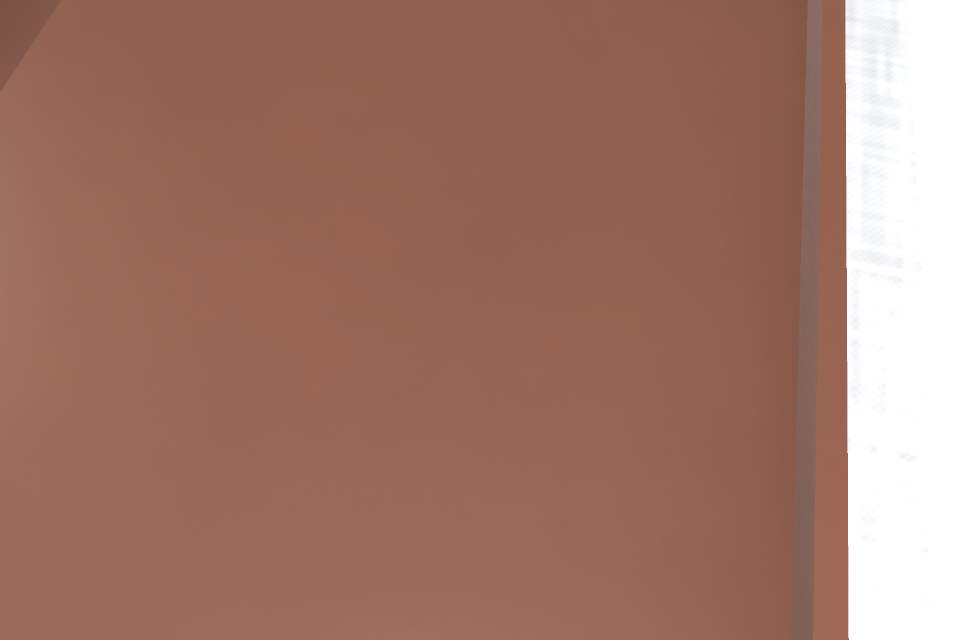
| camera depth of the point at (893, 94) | 0.304 m |
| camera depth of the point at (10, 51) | 0.291 m |
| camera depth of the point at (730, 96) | 0.296 m |
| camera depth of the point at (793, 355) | 0.247 m |
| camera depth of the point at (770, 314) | 0.253 m |
